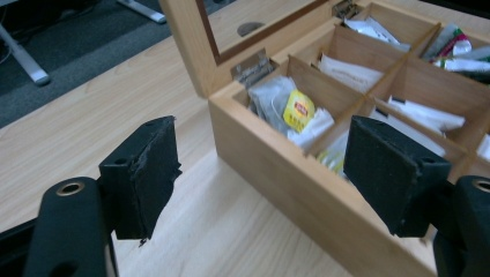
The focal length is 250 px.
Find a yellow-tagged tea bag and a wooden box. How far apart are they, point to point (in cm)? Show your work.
Yellow-tagged tea bag: at (298, 113), depth ~ 20.0 cm
Wooden box: at (320, 201), depth ~ 14.8 cm
Offset across the image ~ 5.7 cm
Depth offset = 20.0 - 14.8 = 5.2 cm
Total distance = sqrt(offset across the image**2 + depth offset**2) = sqrt(5.7**2 + 5.2**2) = 7.7 cm
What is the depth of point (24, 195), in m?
0.215
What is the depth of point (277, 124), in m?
0.191
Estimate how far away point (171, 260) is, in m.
0.184
